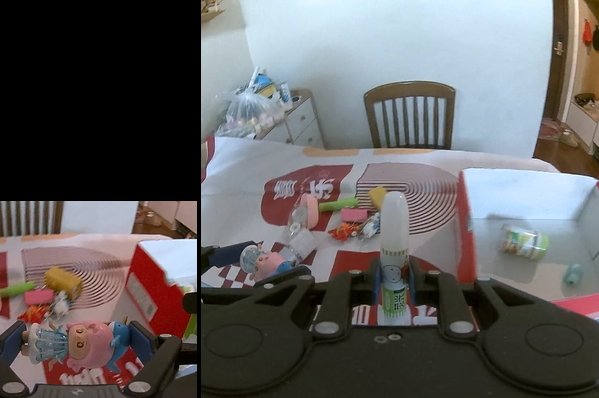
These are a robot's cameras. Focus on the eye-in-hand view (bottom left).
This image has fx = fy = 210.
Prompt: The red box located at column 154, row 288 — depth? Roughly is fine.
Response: around 14 in

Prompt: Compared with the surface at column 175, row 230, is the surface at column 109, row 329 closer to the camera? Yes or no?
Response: yes

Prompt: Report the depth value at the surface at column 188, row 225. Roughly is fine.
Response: around 93 in

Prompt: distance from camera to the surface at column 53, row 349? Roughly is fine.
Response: around 5 in

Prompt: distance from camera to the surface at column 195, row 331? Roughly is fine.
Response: around 7 in

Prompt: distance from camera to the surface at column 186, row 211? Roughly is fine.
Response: around 92 in

